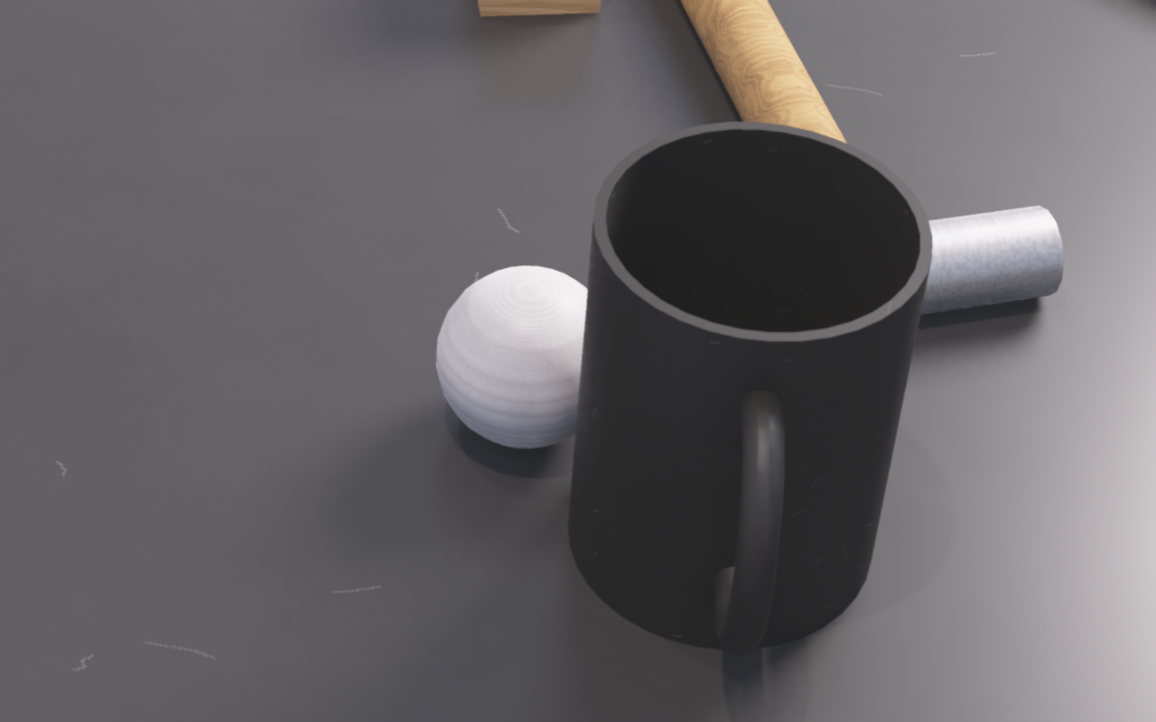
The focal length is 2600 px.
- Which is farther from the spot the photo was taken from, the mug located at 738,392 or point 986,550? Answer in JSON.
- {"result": "point 986,550"}
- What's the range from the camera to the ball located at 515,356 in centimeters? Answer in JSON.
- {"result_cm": 68.4}
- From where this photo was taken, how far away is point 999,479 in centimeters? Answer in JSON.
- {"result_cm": 72.0}
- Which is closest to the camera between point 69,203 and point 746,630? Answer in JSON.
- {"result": "point 746,630"}
